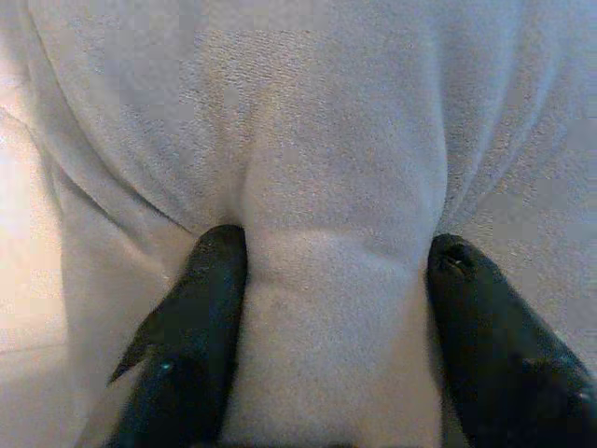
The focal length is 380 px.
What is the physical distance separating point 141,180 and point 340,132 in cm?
4.8

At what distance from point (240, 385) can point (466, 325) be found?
0.142ft

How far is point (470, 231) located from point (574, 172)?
0.095ft

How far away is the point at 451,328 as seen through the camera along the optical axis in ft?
0.25

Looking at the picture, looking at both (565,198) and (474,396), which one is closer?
(474,396)

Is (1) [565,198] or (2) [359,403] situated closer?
(2) [359,403]

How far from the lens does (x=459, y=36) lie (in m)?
0.08

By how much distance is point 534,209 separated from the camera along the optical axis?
0.10 m

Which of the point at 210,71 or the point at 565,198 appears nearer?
the point at 210,71

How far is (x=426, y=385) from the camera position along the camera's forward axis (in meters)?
0.08

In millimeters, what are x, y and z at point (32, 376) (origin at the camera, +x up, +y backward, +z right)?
(-38, -98, -68)

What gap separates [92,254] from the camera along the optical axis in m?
0.10

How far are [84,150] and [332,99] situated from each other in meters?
0.06

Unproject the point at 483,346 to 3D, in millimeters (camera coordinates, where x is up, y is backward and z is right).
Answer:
(-21, -68, 32)

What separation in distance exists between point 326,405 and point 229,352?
0.063 feet

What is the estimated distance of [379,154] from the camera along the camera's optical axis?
0.247 feet

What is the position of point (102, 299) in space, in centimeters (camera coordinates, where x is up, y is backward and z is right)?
(-1.8, -9.9, -5.1)

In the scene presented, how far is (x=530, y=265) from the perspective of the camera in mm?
100

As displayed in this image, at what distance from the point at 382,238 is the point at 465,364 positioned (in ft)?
0.09

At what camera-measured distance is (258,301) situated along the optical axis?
0.07m

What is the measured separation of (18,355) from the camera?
0.10 meters
